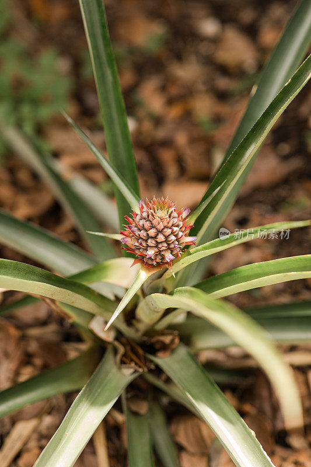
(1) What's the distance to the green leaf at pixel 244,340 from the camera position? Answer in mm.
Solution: 452 millimeters from the camera.
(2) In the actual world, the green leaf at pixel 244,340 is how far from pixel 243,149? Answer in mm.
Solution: Close to 304 millimeters.
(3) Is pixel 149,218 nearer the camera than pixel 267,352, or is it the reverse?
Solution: It looks like pixel 267,352 is nearer.
